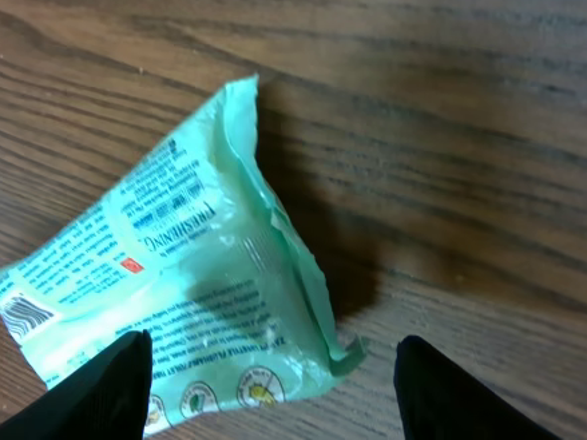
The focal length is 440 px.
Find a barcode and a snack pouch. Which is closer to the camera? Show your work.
Barcode: pixel (23, 314), depth ≈ 13.6 cm
Snack pouch: pixel (181, 261), depth ≈ 10.9 cm
Compare the depths: 10.9 < 13.6
Closer to the camera: snack pouch
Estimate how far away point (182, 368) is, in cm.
11.5
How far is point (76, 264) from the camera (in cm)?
12.1
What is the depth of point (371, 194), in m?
0.115
